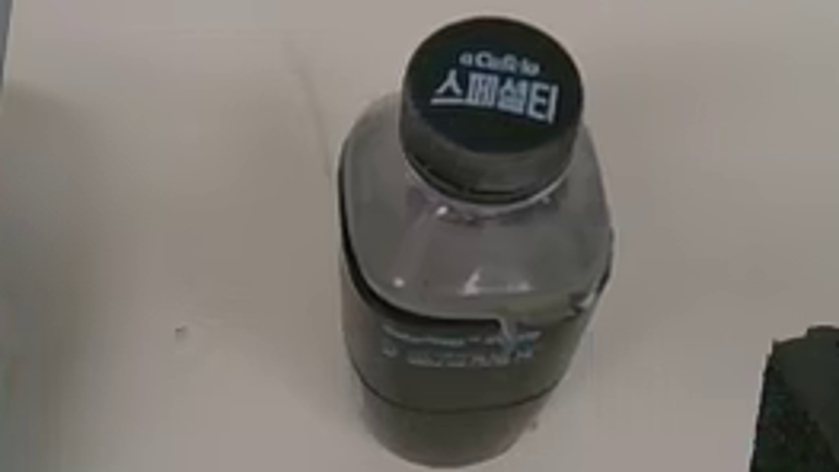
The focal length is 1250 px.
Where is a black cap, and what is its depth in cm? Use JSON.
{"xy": [489, 90], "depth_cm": 26.9}
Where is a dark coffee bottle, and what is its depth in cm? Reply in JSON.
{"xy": [467, 183], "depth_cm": 27.1}
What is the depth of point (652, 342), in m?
0.42
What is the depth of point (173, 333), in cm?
41.9
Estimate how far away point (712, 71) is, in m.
0.48
